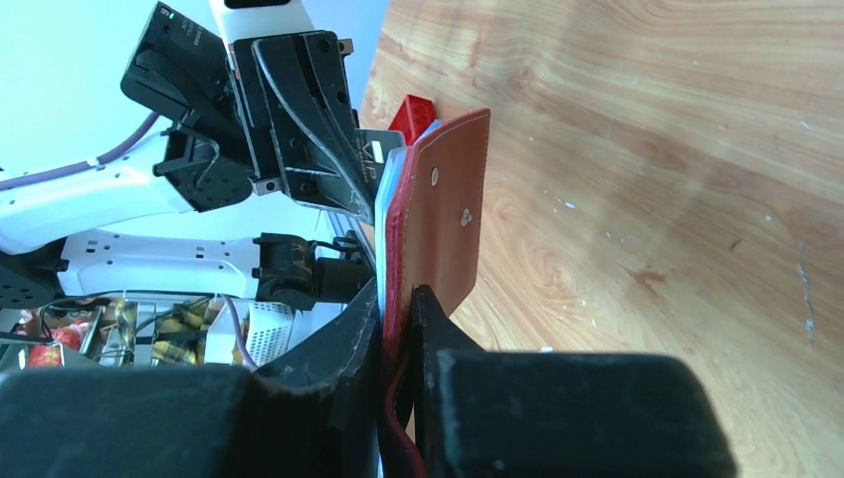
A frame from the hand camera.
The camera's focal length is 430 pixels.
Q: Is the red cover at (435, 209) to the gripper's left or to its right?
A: Looks like right.
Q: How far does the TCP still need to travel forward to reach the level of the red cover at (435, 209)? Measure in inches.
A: I'd say 0.9 inches.
